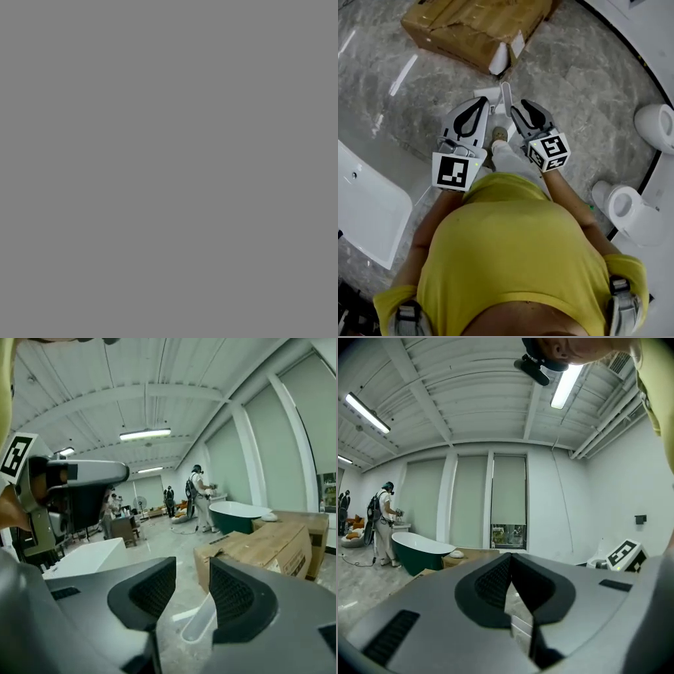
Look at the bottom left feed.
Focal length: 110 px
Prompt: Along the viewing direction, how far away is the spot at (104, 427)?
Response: It's 223.6 centimeters away.

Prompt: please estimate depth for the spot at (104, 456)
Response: 360.0 centimeters from the camera.

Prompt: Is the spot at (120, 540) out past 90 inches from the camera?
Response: no

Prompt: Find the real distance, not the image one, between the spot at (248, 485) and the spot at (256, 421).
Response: It comes to 123.3 centimeters.

